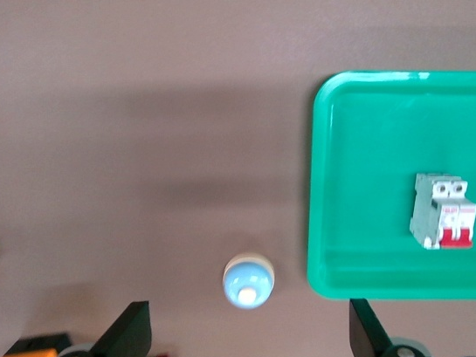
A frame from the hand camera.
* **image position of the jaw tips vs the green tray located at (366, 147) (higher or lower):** Lower
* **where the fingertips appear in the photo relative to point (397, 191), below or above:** Below
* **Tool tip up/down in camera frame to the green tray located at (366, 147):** Up
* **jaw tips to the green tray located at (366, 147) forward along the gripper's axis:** 23 centimetres
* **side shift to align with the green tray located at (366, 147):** 12 centimetres right
